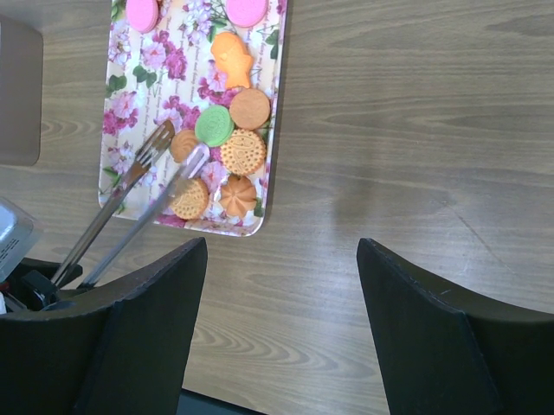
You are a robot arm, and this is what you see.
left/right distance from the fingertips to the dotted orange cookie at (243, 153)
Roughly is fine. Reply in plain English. Roughly 36 millimetres to the left.
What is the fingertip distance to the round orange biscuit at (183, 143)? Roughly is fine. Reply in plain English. 254 millimetres, roughly.
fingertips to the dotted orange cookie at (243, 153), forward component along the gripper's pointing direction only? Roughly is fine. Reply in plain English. About 179 millimetres.
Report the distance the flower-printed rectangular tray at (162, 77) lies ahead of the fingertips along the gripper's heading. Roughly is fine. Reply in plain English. Approximately 276 millimetres.
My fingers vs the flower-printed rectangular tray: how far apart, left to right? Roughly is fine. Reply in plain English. I'd say 133 millimetres to the left.
